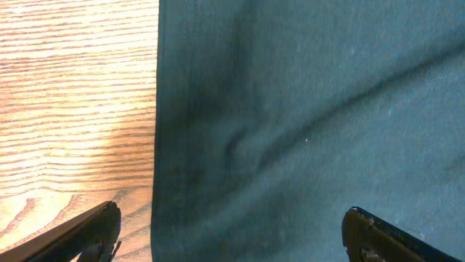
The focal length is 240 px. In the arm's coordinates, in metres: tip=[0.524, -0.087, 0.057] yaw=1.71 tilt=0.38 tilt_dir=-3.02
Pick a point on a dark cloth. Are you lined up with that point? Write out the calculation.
Dark cloth: at (310, 99)
Spot straight below the gripper: (230, 176)
Error right in the picture ≈ 0.050 m
Error up in the picture ≈ 0.052 m
Picture right, in the arm's axes = (cos(yaw), sin(yaw)) = (cos(1.71), sin(1.71)) = (-0.139, 0.990)
Picture up, in the arm's axes = (-sin(yaw), cos(yaw)) = (-0.990, -0.139)
Move = error right × picture right + error up × picture up = 0.050 × (-0.139, 0.990) + 0.052 × (-0.990, -0.139) = (-0.058, 0.042) m
New position = tip + move = (0.524, -0.087) + (-0.058, 0.042) = (0.466, -0.045) m
Length of the move = √((-0.058)² + 0.042²) = 0.072 m
Lined up (within 0.02 m)? 0.072 ≥ 0.02, so no
